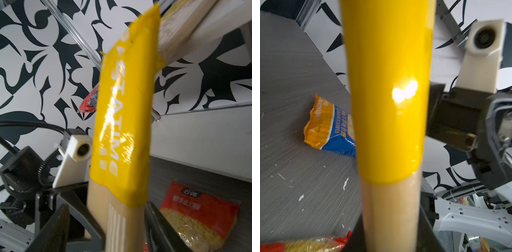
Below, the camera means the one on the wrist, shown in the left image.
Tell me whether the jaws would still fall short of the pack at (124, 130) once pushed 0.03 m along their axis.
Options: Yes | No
Yes
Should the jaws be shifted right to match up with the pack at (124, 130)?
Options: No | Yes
Yes
